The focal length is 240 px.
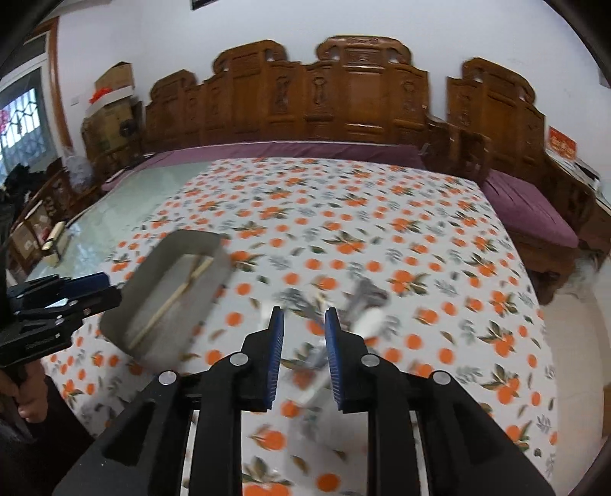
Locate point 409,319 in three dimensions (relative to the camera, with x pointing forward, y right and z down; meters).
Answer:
(0.263, 0.130, 0.076)

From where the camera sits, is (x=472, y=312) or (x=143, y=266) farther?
(x=143, y=266)

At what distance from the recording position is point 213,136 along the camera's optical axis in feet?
4.46

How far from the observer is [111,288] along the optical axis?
0.15 metres

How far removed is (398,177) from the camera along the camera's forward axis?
0.55m

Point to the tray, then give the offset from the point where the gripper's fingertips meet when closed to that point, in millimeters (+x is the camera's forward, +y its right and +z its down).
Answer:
(153, 267), offset (187, -238, -20)

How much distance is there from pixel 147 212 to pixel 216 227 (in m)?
0.28

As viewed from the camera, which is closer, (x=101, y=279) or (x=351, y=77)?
(x=101, y=279)

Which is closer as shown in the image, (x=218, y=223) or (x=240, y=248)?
(x=240, y=248)

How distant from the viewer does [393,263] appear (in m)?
0.33

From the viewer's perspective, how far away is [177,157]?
4.230 ft

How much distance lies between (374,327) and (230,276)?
21.3cm

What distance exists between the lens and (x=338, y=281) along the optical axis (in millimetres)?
316

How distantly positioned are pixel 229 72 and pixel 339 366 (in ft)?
5.49

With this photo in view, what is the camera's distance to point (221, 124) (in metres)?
1.30

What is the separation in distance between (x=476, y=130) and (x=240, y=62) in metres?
1.44

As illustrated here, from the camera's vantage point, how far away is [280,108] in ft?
3.83

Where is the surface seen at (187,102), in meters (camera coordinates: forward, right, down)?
(1.278, -0.847, -1.130)
